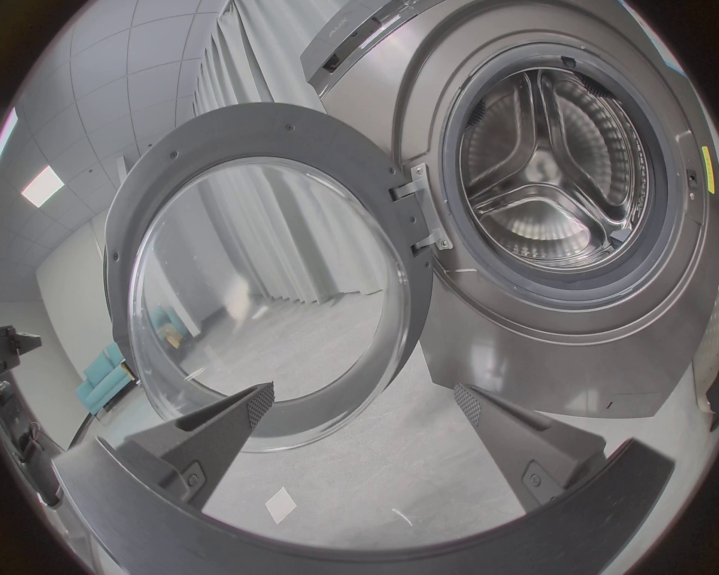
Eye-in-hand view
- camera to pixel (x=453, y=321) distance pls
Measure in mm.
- 318 millimeters.
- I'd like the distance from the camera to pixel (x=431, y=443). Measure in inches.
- 14.2 inches.
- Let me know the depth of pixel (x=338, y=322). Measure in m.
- 1.133 meters.
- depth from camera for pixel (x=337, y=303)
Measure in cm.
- 139.5 centimeters.
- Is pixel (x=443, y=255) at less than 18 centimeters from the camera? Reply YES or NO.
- NO.
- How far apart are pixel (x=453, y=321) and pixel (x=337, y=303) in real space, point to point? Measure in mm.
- 1125 millimeters.
